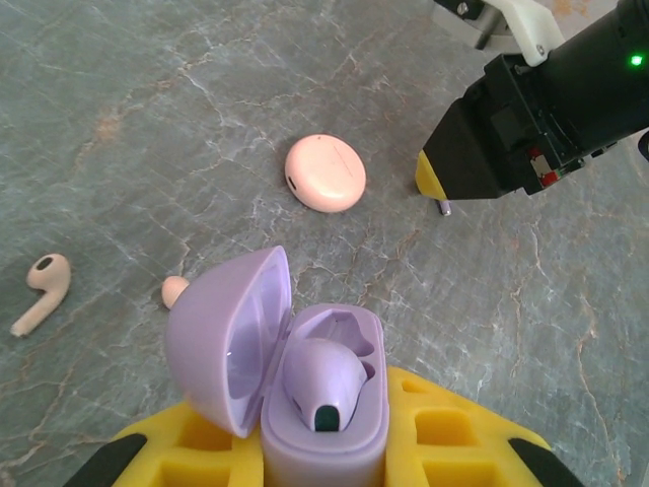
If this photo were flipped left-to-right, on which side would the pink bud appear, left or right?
Right
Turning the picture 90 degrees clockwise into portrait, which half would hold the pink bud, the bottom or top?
Top
